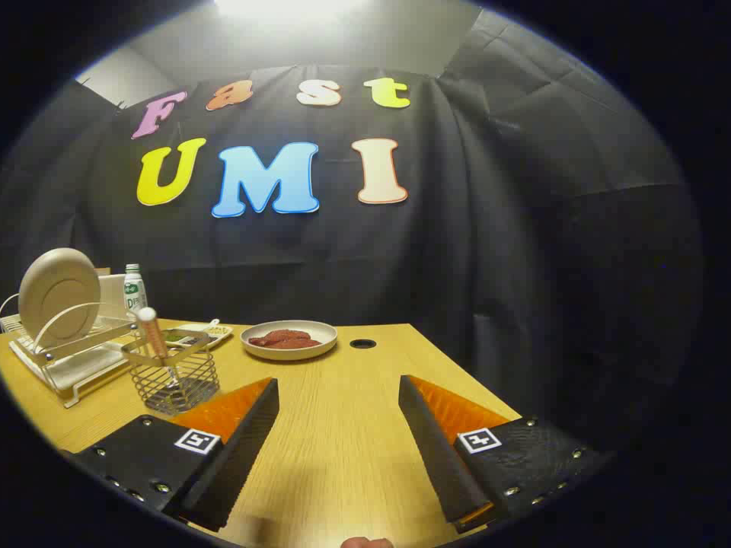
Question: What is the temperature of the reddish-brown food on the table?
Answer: The temperature of the food cannot be determined from the photo.

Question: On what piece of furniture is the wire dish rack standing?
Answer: On the wooden table.

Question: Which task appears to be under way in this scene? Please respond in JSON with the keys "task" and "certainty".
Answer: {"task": "handling food or tableware on a table with a two-jaw gripper", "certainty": "low"}

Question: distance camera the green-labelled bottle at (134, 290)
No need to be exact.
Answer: roughly 390 millimeters

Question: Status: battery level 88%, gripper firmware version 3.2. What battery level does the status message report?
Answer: 88%.

